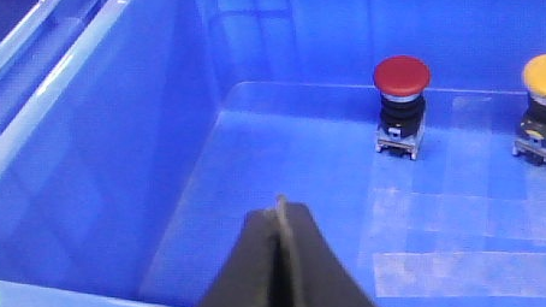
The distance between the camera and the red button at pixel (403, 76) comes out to 16.0 in.
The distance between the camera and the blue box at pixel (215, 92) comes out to 20.2 in.
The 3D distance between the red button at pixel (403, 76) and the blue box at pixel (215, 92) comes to 6.8 in.
